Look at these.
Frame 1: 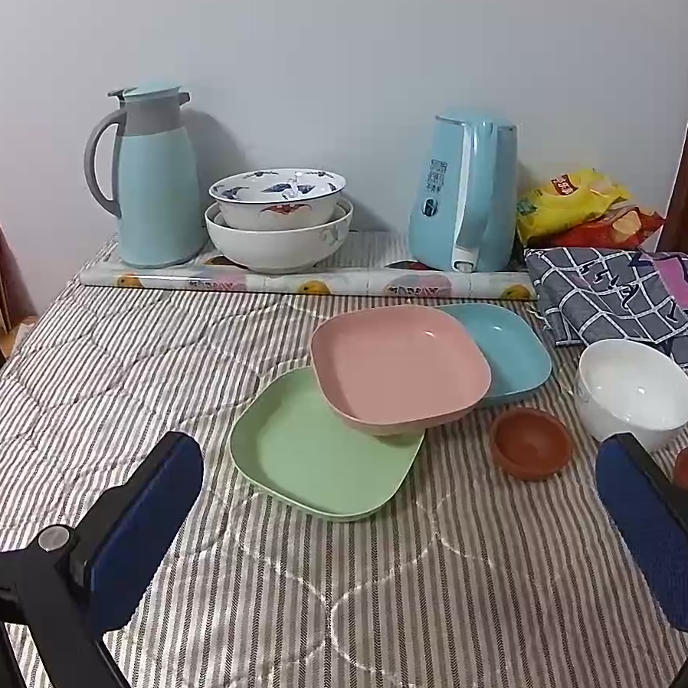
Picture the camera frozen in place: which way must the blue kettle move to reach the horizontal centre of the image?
Left

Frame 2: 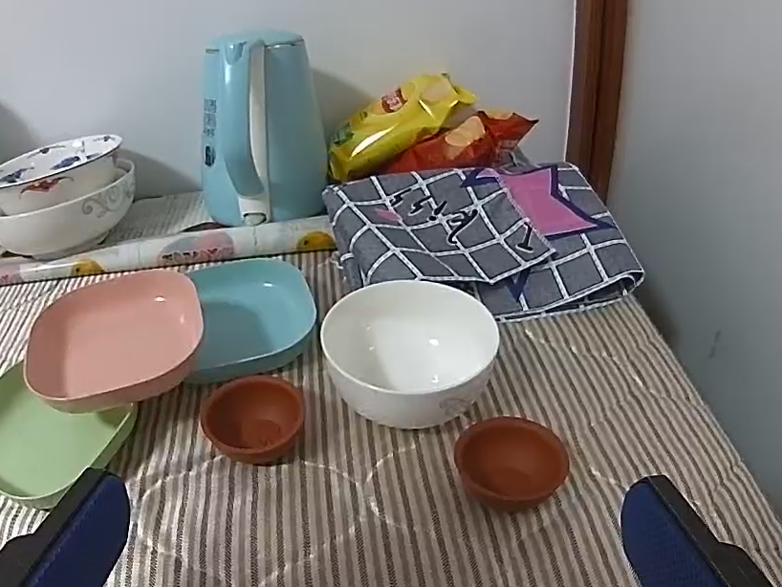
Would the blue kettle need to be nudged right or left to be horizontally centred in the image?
Right

